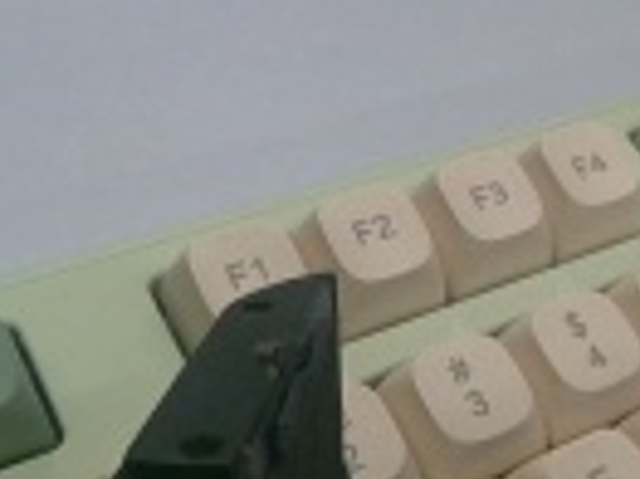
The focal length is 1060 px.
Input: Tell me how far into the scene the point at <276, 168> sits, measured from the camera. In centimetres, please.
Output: Around 21.4 centimetres.
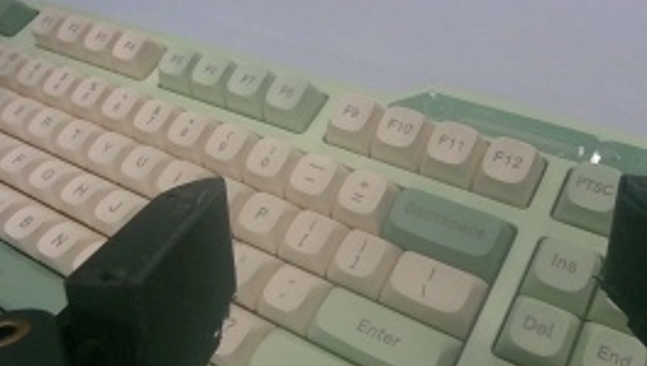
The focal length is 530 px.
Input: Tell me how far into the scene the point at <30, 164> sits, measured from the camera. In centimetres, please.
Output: Around 21.8 centimetres.
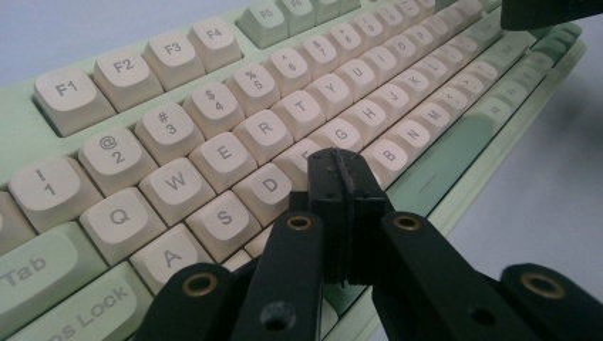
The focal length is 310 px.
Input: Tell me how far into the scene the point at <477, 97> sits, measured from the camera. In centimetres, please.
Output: Around 16.0 centimetres.
